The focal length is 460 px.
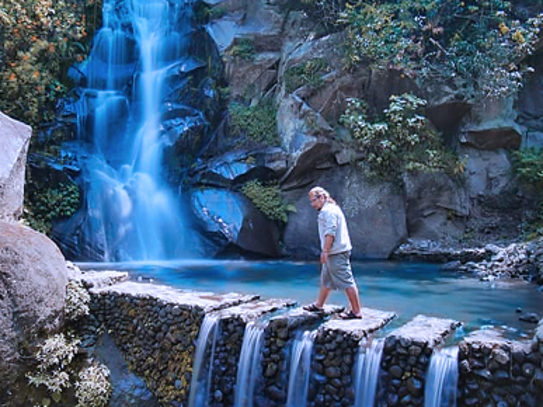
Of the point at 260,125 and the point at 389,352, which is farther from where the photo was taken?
the point at 260,125

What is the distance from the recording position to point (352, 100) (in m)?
14.4

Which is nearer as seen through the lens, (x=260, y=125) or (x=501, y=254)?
(x=501, y=254)

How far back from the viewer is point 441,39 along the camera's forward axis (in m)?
15.4

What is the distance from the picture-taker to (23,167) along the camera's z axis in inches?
372

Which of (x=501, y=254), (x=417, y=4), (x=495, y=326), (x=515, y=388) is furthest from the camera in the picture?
(x=417, y=4)

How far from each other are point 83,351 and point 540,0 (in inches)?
693

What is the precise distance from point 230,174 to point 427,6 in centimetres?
772

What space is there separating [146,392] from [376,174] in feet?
33.9

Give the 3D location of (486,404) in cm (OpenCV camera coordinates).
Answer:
(202, 192, 468)

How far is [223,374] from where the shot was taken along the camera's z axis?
18.4 ft

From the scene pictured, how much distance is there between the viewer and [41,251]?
17.9 ft

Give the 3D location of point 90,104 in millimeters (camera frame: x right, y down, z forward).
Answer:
(-6129, -3347, 14757)

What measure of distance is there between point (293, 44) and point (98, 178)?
26.8ft

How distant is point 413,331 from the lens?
208 inches

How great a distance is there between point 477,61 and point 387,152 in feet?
12.3

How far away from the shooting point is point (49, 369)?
518 cm

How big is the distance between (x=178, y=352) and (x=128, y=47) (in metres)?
13.9

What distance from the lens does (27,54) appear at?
13.2 m

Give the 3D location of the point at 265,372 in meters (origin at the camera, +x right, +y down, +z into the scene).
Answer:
(-0.09, 2.00, 5.48)

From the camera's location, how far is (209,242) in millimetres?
13519

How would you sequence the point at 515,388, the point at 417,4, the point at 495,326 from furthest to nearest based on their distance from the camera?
the point at 417,4 → the point at 495,326 → the point at 515,388

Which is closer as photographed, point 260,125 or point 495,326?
point 495,326
